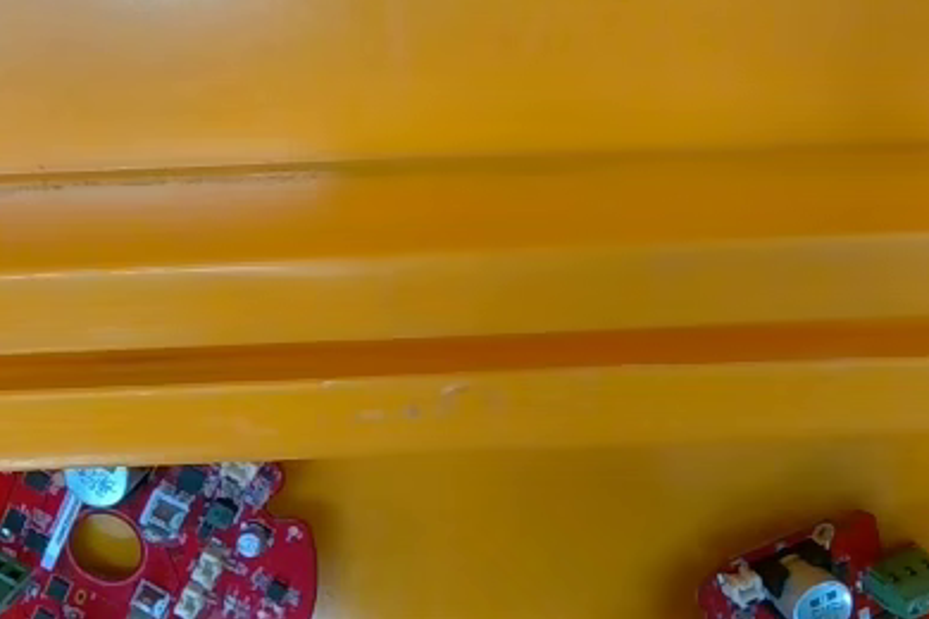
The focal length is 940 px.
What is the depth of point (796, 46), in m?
0.207
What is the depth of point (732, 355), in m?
0.163
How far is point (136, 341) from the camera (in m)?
0.158
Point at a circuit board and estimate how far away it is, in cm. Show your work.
Position in the image: (215, 598)
Edge pixels: (13, 603), (315, 592)
Apparent size = sqrt((315 - 13)^2 + (603 - 592)^2) = 302 px
True size: about 8.0 cm
Distance from the camera = focal length * true size / apparent size = 940 * 8.0 / 302 = 24.9 cm
